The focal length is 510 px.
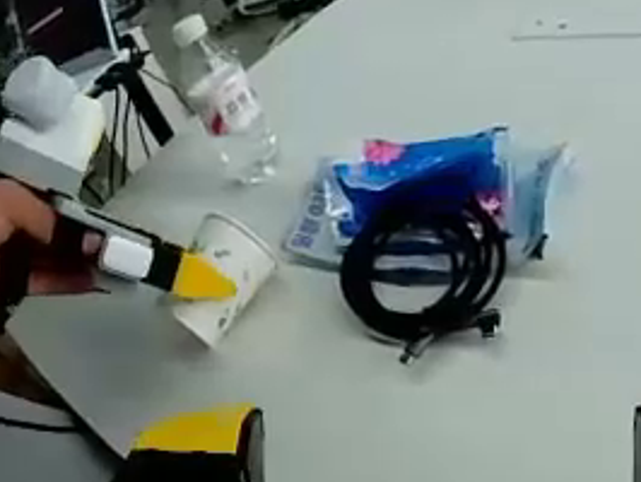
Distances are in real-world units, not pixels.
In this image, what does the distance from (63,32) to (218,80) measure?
398mm

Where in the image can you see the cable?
(422, 261)

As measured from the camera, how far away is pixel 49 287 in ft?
1.028

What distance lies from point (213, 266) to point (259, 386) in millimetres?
85

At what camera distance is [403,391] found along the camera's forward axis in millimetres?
277

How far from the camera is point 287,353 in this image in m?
0.336

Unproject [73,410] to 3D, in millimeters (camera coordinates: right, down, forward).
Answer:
(-219, 148, 385)

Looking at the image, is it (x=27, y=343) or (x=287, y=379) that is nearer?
(x=287, y=379)

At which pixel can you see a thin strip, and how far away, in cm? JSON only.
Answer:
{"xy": [632, 32], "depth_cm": 44.0}

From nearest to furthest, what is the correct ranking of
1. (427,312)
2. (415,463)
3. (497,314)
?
(415,463) < (497,314) < (427,312)

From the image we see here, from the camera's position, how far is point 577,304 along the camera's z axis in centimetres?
26.3

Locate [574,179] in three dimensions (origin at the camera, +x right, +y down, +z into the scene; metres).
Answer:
(0.183, -0.043, 0.333)

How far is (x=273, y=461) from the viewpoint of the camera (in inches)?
11.00

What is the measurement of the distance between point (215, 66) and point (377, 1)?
0.520 metres

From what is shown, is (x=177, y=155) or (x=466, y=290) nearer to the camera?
(x=466, y=290)

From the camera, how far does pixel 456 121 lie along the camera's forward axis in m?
0.449

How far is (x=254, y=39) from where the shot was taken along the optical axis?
371.8 centimetres

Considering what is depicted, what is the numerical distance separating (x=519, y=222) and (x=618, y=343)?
0.106 m

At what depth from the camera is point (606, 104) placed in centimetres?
37.6
